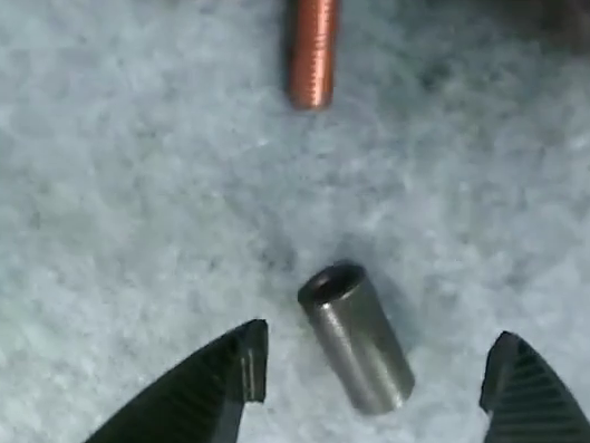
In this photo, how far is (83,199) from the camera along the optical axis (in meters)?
0.130

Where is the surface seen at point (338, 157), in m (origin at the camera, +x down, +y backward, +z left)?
(-0.015, -0.117, -0.010)

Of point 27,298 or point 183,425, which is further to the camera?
point 27,298

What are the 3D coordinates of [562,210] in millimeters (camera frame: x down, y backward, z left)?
(-3, -115, -63)

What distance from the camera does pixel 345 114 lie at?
113mm

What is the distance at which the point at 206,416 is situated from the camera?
89mm

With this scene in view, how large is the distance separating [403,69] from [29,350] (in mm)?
133

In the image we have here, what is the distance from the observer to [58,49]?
115 mm

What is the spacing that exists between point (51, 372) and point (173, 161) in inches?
3.23

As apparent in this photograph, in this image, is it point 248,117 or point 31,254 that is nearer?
point 248,117

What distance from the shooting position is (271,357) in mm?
146

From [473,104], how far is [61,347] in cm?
13.2

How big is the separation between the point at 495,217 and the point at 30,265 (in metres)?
0.122

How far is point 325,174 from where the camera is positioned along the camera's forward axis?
12.0 centimetres

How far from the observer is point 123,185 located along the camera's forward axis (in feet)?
0.418

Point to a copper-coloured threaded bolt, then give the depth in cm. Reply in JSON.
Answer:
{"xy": [316, 22], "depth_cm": 10.0}

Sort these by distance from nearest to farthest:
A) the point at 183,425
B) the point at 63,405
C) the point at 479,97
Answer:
the point at 183,425 < the point at 479,97 < the point at 63,405

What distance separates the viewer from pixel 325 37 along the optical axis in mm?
101
